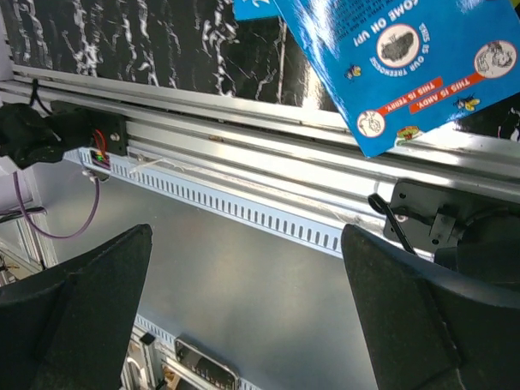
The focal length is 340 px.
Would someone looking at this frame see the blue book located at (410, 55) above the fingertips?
yes

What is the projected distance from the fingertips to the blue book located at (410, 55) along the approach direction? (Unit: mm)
149 millimeters

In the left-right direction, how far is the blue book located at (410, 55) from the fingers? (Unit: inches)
right by 4.7 inches

